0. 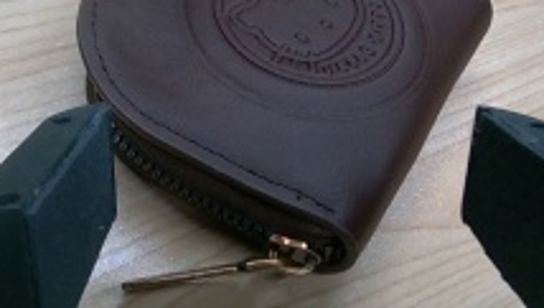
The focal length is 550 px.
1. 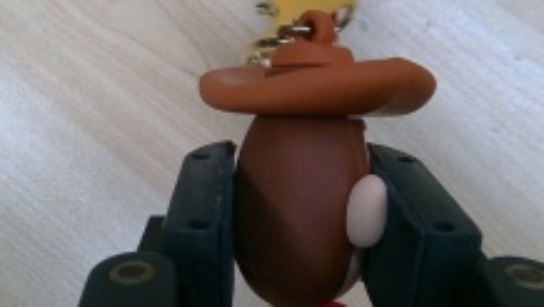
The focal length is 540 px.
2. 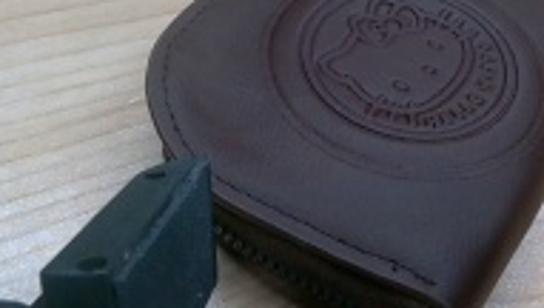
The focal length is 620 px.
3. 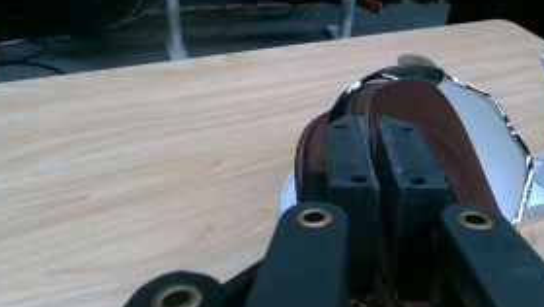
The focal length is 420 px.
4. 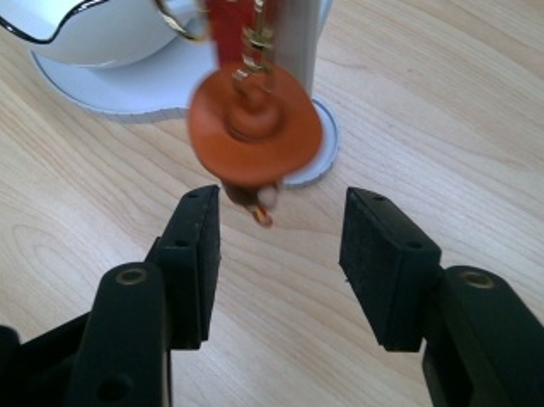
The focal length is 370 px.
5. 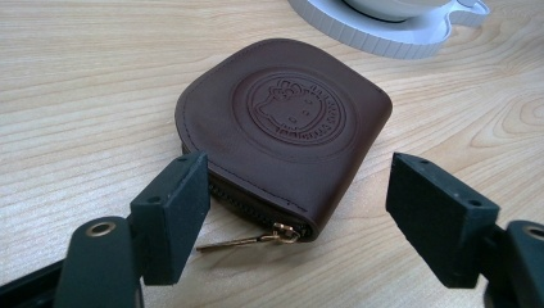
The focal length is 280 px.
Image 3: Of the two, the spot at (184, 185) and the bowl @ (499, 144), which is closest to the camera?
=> bowl @ (499, 144)
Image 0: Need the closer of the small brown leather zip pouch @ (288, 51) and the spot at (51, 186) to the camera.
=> spot at (51, 186)
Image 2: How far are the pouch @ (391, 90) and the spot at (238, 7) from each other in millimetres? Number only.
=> 40
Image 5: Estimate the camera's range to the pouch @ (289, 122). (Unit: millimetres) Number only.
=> 130
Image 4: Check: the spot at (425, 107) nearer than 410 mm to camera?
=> yes
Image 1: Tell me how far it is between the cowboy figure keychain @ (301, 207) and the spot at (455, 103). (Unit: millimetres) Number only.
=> 125
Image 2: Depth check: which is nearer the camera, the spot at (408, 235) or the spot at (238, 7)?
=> spot at (408, 235)
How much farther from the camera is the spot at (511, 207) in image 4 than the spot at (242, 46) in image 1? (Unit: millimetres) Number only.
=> 38
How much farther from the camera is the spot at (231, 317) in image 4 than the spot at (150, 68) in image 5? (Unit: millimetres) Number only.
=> 56
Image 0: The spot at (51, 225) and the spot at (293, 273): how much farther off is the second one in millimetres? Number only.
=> 48
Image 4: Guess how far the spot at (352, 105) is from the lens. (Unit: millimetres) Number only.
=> 242
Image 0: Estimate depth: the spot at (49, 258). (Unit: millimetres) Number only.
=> 69
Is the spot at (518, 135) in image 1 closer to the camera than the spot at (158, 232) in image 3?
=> yes
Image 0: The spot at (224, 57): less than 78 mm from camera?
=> no
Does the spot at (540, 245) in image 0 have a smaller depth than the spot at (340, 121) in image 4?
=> yes
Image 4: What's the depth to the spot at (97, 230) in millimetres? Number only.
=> 237
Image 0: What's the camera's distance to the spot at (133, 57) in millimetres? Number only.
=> 119
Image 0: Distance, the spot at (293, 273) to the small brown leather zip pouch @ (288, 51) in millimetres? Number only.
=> 50
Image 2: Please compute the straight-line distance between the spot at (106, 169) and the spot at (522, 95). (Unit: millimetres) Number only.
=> 95
